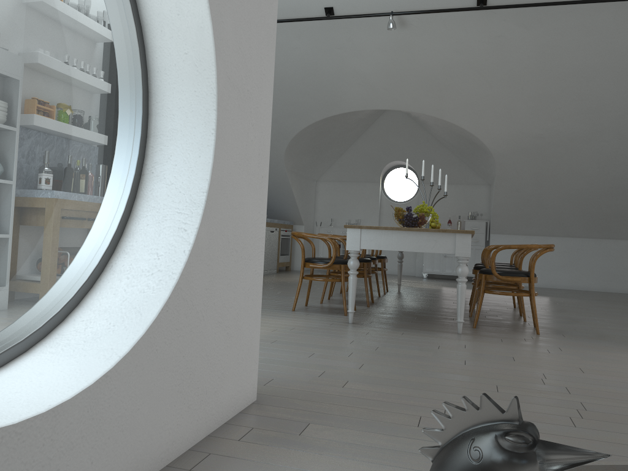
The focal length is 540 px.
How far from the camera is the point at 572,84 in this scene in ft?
23.5

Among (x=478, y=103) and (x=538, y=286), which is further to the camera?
(x=538, y=286)

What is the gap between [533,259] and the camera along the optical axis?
4.40m

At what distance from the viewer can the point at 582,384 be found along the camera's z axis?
9.16 feet

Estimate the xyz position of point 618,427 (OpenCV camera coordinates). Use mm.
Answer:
(1202, 821, 2145)

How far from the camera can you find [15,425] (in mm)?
1042

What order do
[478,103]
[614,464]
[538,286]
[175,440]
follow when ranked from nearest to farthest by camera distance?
[175,440] → [614,464] → [478,103] → [538,286]

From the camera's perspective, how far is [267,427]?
1.94 metres

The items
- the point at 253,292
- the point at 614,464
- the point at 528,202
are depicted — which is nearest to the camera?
the point at 614,464

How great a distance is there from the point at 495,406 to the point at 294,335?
8.94 ft

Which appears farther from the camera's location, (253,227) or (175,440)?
(253,227)

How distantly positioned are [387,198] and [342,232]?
1345 mm

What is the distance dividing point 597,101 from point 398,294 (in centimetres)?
374

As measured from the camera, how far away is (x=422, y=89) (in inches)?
304

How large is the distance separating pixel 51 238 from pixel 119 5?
21.3m

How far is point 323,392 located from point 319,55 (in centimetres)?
605

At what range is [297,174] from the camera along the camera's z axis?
34.0 ft

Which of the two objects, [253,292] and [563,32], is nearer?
[253,292]

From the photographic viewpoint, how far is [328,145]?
10067 mm

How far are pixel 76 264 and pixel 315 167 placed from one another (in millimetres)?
9728

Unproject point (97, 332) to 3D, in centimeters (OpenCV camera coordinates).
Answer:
(-58, 31, 146)

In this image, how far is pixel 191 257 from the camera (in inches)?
66.0

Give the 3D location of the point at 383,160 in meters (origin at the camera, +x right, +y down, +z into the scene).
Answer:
(1.38, -1.16, 10.80)
